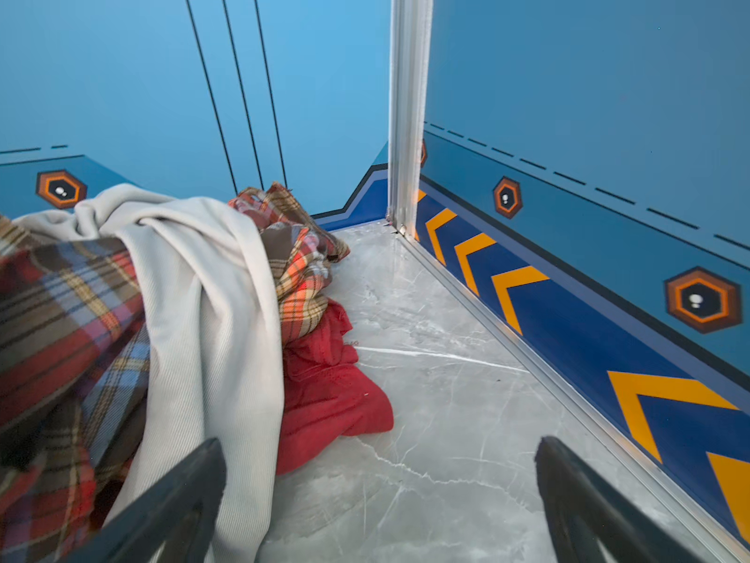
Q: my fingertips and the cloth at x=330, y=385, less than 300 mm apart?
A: yes
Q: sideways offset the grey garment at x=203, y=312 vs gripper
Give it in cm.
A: Best guess: 10.3 cm left.
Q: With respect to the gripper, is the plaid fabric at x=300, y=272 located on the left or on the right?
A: The answer is left.
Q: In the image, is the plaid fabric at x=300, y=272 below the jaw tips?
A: No.
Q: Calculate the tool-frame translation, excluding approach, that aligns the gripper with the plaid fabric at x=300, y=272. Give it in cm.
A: The gripper should go 6.0 cm left and 2.5 cm down.
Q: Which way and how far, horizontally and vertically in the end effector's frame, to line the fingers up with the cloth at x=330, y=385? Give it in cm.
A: To center the cloth at x=330, y=385 on the tool axis, the gripper moves 4.1 cm left and 11.6 cm down.
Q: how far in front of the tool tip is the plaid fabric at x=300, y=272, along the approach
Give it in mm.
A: 161 mm.
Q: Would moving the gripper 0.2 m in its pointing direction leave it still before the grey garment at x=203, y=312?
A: no
